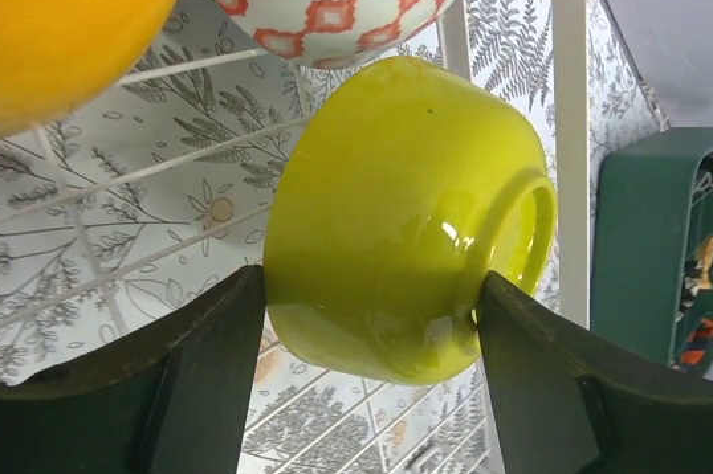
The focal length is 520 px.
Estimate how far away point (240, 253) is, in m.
0.23
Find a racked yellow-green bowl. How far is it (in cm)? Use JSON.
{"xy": [415, 188], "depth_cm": 13.1}
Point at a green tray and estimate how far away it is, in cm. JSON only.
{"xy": [654, 224], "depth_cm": 46.4}
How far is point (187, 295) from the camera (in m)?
0.21
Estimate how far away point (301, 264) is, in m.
0.14
